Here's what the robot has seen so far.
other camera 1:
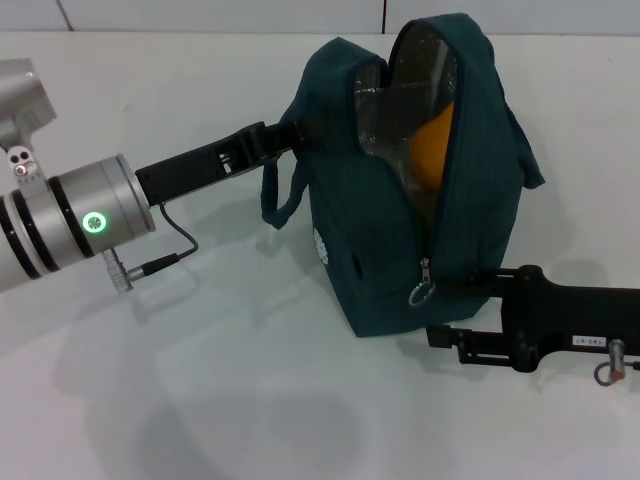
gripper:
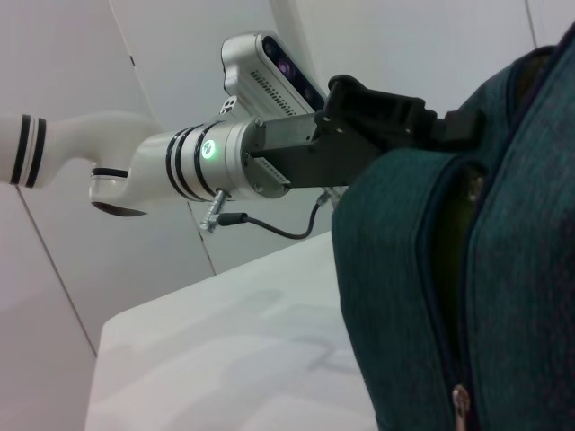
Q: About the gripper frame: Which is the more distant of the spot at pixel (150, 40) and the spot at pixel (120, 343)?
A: The spot at pixel (150, 40)
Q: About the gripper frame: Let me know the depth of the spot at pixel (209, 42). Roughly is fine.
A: Approximately 130 cm
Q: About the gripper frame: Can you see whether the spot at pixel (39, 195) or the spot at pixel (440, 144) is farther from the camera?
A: The spot at pixel (39, 195)
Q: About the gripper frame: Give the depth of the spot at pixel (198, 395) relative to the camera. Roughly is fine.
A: Approximately 45 cm
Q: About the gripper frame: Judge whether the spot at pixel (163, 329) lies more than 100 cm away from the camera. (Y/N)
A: N
